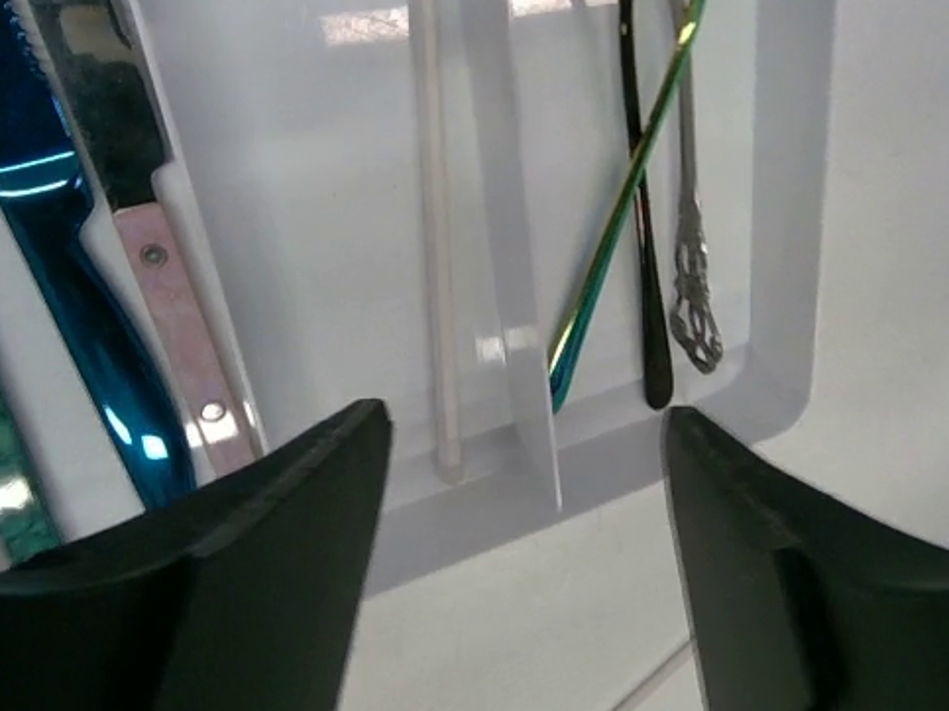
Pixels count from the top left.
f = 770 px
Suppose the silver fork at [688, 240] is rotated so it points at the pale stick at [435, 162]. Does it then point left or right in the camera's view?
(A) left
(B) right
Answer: A
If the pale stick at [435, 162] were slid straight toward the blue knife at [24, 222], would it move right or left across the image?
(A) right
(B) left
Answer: B
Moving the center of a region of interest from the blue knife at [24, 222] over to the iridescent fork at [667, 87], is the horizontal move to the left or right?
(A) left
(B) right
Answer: B
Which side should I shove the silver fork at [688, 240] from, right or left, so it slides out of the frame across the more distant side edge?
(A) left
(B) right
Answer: B
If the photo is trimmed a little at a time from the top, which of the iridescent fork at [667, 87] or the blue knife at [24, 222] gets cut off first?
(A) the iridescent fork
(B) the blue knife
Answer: A
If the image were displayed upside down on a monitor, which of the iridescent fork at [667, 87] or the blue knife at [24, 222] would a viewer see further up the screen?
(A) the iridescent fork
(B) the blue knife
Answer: B
